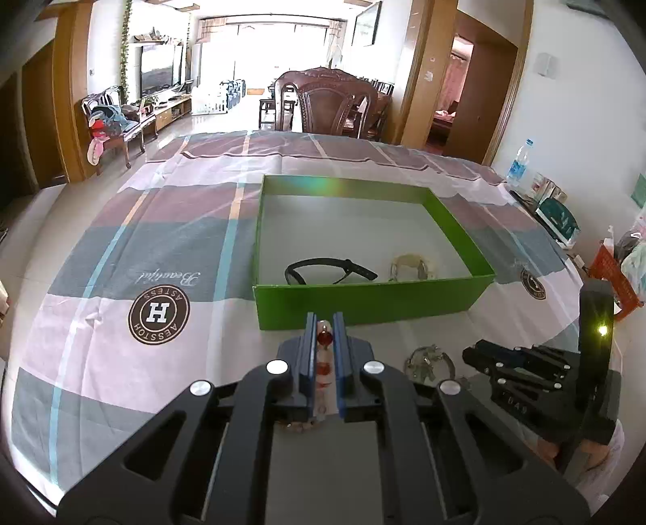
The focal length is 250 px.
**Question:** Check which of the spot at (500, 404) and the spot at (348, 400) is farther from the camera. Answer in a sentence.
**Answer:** I'd go with the spot at (500, 404).

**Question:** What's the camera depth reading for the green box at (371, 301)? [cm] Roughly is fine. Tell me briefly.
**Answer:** Looks like 23 centimetres.

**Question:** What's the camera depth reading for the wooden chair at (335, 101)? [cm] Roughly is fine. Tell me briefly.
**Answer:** 93 centimetres or so.

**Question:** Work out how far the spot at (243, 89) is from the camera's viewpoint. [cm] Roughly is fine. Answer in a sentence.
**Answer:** Its depth is about 429 centimetres.

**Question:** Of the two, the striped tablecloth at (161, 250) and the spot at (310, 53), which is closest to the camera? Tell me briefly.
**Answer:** Looks like the striped tablecloth at (161, 250).

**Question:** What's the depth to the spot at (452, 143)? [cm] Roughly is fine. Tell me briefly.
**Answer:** 289 centimetres.

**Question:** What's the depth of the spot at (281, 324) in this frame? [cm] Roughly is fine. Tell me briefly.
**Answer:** Estimated at 24 centimetres.

